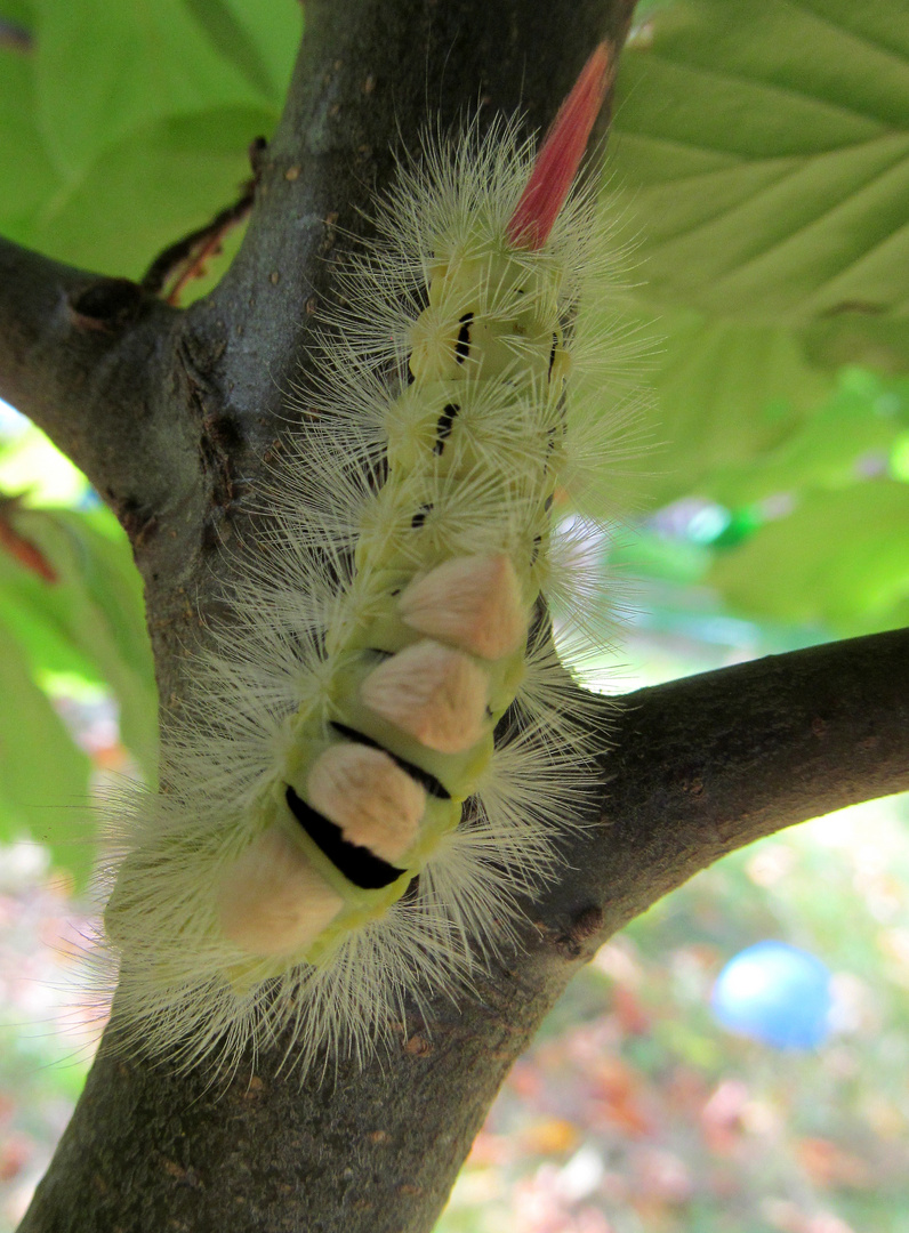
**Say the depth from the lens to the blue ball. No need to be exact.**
Roughly 89in.

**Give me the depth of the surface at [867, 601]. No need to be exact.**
Roughly 43in.

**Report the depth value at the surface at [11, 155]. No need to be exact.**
Roughly 38in.

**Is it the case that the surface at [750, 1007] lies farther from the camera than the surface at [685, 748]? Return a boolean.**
True

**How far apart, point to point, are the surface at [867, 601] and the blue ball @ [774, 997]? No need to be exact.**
Roughly 53in.

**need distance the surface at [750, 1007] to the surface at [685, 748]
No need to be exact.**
Roughly 73in.

